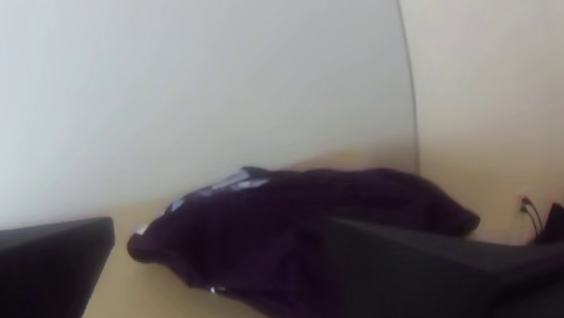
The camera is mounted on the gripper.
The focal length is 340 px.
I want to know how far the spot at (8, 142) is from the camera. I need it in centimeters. 60.9 cm
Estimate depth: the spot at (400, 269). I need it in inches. 2.8 in
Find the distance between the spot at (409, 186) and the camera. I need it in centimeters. 35.3 cm
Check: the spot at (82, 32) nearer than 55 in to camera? Yes
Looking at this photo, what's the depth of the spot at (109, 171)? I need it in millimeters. 694 mm
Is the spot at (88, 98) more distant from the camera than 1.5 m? No
